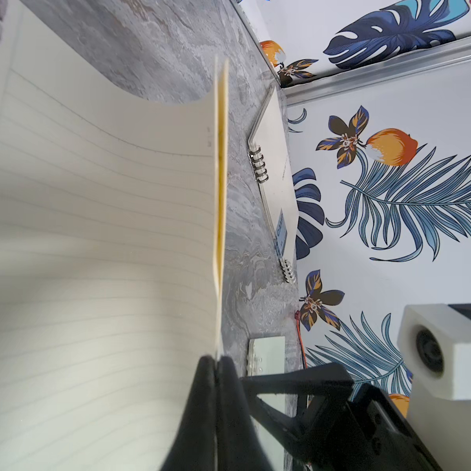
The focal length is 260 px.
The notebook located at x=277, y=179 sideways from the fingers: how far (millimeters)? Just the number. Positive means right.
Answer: +95
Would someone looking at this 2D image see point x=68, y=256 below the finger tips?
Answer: no
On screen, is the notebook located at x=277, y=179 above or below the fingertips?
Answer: above
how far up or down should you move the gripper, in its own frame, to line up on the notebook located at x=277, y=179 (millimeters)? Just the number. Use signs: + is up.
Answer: -44
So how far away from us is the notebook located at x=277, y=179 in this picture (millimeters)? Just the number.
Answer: 424
